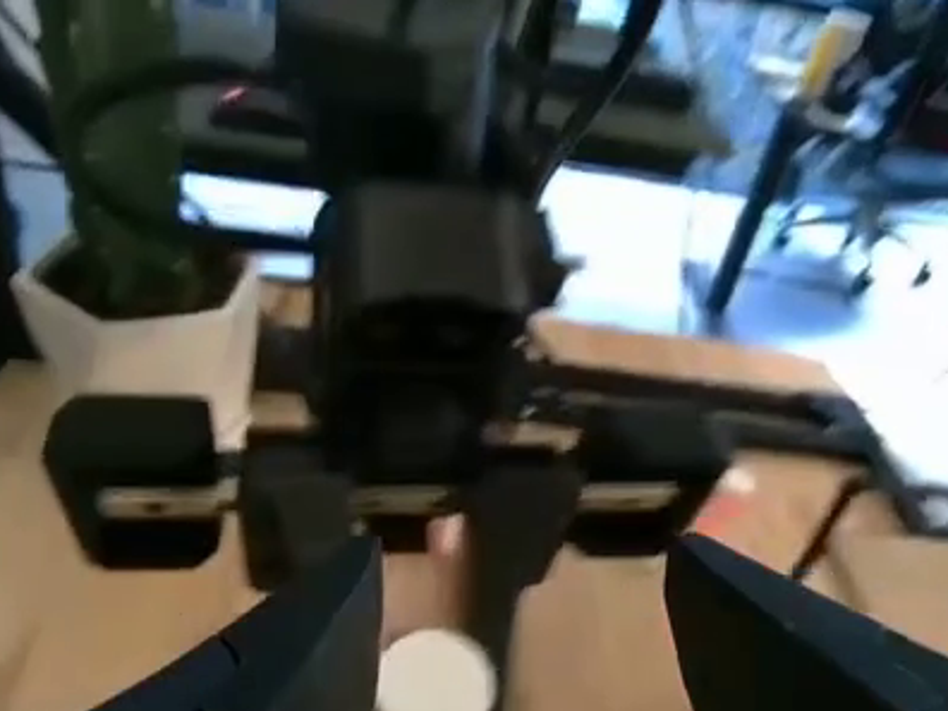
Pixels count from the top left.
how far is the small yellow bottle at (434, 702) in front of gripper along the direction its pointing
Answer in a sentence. Looking down the gripper's axis, the fingertips are behind the small yellow bottle at (434, 702) by 0.040 meters.
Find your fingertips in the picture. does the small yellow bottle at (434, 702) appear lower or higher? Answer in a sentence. In the picture, the small yellow bottle at (434, 702) appears lower than the fingertips.
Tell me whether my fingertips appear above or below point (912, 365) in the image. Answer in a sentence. The fingertips appear below point (912, 365) in the image.
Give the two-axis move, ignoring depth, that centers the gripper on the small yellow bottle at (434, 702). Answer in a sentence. The in-plane displacement between the gripper axis and the small yellow bottle at (434, 702) amounts to 0.017 meters left and 0.058 meters down.
